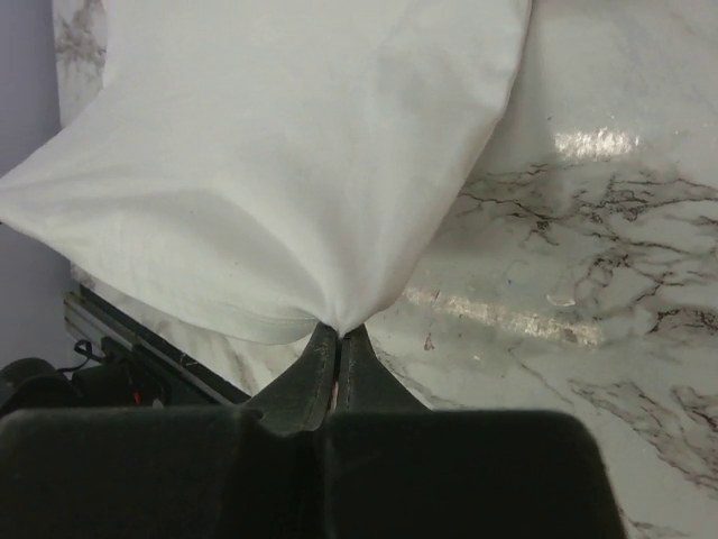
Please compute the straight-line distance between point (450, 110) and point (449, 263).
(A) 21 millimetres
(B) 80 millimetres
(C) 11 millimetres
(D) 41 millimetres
(B)
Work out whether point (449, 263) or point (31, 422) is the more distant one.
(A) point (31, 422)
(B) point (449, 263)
(B)
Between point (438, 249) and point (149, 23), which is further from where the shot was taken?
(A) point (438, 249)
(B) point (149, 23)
(B)
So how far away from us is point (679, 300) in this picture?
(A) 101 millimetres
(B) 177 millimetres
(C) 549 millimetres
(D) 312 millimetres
(B)
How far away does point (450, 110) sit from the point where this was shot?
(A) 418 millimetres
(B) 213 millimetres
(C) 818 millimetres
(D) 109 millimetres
(B)
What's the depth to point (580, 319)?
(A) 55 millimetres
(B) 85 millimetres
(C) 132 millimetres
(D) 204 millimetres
(D)
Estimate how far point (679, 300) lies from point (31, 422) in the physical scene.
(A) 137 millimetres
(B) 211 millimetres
(B)
